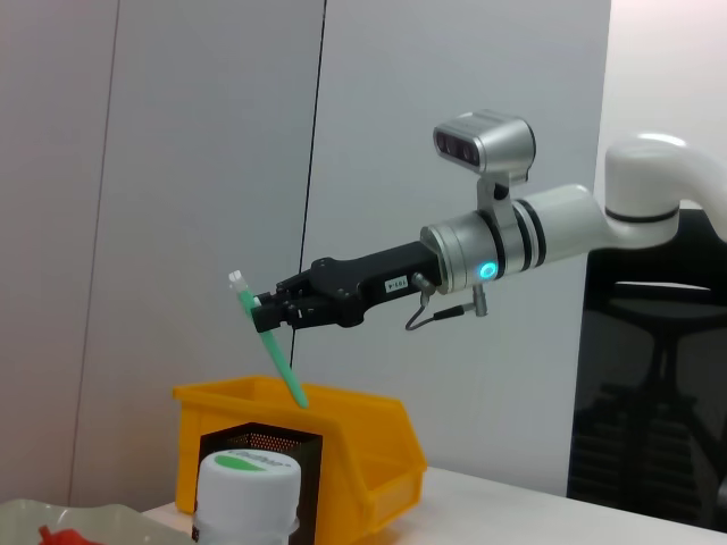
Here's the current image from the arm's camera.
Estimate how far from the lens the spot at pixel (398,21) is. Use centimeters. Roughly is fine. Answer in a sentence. The camera is 97 cm from the spot at pixel (398,21).
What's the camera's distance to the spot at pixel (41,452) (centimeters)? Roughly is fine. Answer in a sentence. Its depth is about 62 cm.
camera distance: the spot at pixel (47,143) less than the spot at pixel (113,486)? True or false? True
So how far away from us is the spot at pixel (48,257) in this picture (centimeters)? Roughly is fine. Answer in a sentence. The camera is 60 cm from the spot at pixel (48,257).
